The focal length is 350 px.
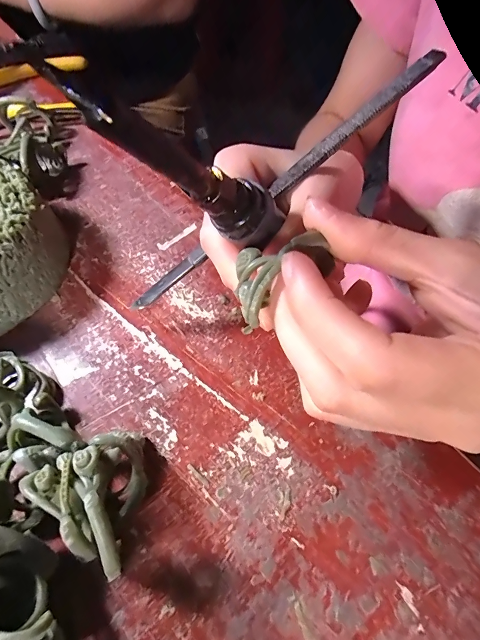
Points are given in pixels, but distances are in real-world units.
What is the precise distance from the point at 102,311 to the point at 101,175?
0.115m

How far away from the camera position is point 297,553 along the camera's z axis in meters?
0.138

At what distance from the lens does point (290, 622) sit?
12.7 cm

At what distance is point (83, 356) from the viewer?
0.178 meters

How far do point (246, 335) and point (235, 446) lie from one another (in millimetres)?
56

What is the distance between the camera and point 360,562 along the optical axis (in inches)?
5.40

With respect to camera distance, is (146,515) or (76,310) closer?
(146,515)

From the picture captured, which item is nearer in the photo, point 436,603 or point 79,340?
point 436,603

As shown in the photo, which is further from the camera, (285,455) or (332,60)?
(332,60)

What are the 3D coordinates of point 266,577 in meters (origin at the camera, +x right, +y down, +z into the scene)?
(0.010, 0.097, 0.134)

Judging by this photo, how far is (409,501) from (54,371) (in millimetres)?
171

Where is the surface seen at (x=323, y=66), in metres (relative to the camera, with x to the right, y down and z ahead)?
(0.370, -1.129, 1.574)

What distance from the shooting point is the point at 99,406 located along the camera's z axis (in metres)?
0.165

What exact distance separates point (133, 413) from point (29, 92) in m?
0.293

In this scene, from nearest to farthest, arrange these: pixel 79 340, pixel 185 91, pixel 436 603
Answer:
pixel 436 603, pixel 79 340, pixel 185 91

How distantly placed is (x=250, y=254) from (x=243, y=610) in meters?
0.128

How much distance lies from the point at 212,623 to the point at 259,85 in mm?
1766

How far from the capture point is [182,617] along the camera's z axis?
0.127 m

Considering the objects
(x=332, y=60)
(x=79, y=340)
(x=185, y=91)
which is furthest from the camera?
(x=332, y=60)

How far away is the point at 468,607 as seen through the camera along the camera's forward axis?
13.1 cm

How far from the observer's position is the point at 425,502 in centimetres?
14.8

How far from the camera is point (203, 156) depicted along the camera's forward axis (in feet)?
4.942

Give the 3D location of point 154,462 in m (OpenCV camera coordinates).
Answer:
(-0.037, 0.062, 0.153)
